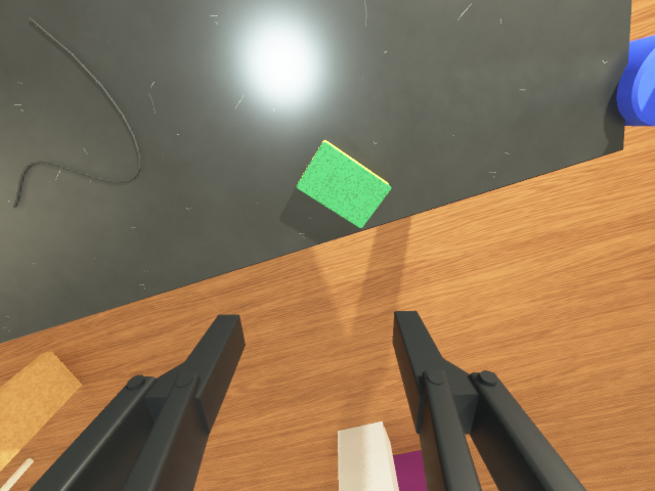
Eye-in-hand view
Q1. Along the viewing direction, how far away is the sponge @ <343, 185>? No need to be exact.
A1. 327 mm

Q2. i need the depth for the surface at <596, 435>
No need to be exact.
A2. 1945 mm

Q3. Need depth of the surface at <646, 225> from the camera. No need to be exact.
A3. 1356 mm

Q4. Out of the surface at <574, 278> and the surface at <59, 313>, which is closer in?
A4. The surface at <59, 313>

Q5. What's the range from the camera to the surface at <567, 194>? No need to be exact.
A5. 1303 mm

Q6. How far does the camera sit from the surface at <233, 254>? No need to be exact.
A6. 393 mm

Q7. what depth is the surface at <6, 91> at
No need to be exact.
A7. 318 mm

